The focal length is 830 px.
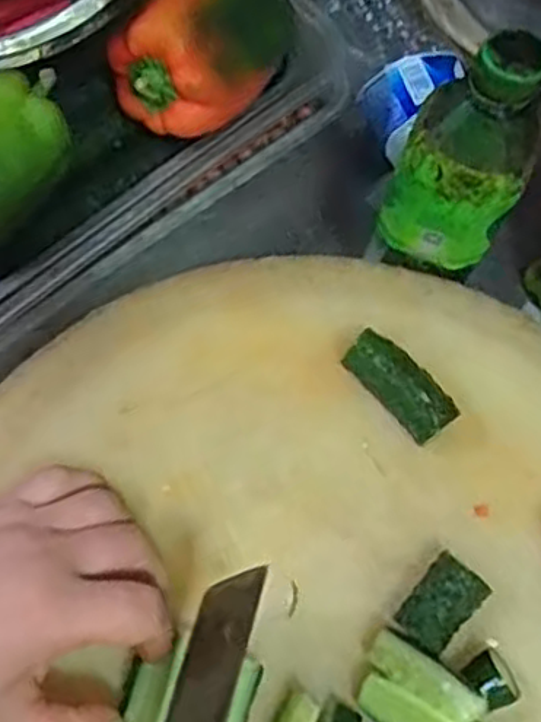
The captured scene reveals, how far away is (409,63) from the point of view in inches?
21.13

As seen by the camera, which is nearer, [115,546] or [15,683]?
[15,683]

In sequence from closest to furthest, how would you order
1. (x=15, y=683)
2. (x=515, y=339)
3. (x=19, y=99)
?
1. (x=15, y=683)
2. (x=19, y=99)
3. (x=515, y=339)

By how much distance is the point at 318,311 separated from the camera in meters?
0.457

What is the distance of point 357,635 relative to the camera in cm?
41.6

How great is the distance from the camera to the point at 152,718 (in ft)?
1.240

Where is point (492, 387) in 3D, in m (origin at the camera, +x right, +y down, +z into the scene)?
(0.114, 0.012, 0.452)

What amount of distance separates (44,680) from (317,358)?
0.202 meters

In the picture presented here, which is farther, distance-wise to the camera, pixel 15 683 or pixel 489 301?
pixel 489 301

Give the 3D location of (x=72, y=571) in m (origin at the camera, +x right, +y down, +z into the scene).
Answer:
(-0.083, 0.086, 0.350)

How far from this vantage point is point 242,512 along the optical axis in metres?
0.425

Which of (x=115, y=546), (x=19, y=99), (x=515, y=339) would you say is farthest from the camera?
(x=515, y=339)

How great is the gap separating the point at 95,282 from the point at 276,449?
0.146m

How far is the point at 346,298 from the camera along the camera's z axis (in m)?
0.459

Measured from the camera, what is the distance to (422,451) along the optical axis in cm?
44.2

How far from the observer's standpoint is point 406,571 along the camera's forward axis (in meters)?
0.427

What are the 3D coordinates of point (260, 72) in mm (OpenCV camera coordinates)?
(-6, -166, 468)

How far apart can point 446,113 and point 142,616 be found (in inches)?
10.05

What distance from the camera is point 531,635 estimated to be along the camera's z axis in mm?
418

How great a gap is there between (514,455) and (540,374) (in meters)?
0.046

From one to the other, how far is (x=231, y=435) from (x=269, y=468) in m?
0.025

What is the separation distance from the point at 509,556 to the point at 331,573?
0.281 ft

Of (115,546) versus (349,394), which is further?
(349,394)
